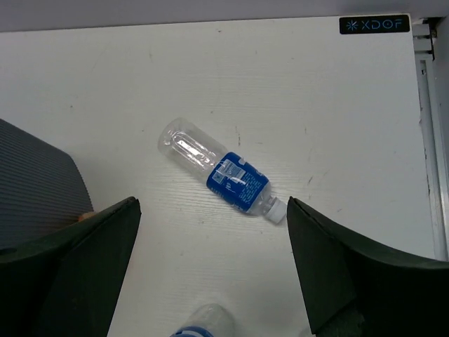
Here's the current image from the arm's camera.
(1) Along the approach axis only, how far from the fingertips to the blue-label bottle at column 217, row 172?
Solution: 15.7 cm.
